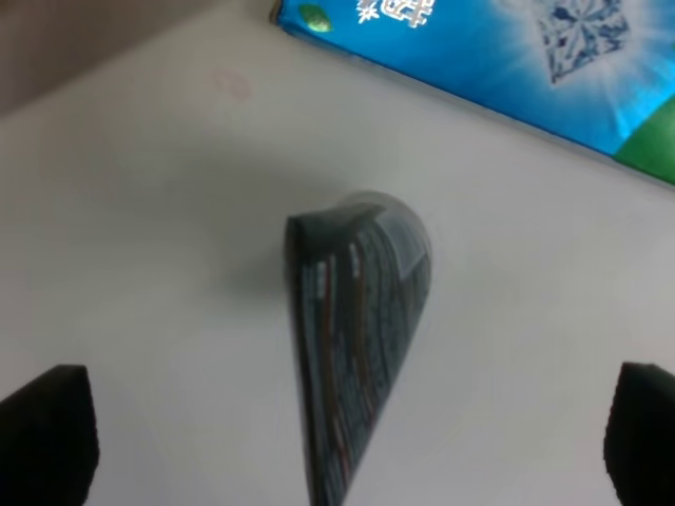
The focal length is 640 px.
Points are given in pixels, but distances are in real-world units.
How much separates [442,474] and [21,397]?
21.0cm

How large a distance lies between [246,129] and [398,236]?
3.52 inches

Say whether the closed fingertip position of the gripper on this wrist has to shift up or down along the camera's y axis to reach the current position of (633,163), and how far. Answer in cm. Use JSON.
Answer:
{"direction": "up", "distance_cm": 5.7}

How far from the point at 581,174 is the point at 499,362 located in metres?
0.080

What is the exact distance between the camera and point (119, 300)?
0.280 m

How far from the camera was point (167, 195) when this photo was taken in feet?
0.870

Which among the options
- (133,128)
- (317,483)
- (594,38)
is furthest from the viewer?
(133,128)

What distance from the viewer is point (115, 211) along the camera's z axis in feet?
0.887

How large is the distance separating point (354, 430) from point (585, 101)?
0.384 ft

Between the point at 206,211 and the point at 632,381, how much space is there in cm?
18.9

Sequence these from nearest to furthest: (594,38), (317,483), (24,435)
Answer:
(24,435) → (317,483) → (594,38)

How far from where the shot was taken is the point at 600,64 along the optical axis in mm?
190

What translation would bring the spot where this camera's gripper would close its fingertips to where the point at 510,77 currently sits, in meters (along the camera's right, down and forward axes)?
(0.049, -0.083, 0.074)

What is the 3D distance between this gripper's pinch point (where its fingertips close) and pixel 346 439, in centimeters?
4.2

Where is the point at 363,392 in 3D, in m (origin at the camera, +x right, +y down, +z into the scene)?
(0.006, 0.037, 0.169)

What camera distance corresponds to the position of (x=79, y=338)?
0.287m

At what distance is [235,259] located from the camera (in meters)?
0.267

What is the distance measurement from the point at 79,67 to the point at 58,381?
188 millimetres

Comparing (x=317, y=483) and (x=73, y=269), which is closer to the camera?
(x=317, y=483)

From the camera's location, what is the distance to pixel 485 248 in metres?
0.250

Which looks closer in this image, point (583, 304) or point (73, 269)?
point (583, 304)

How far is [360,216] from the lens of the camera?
182mm

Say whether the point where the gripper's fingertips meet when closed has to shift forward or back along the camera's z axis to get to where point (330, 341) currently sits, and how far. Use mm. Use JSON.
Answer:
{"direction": "forward", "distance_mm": 33}

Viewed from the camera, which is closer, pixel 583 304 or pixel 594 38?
pixel 594 38

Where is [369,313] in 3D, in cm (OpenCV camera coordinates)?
(0.8, 1.6, 17.1)

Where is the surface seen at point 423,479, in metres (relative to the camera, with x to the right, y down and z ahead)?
(0.036, 0.097, 0.277)

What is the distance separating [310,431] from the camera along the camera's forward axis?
0.145 meters
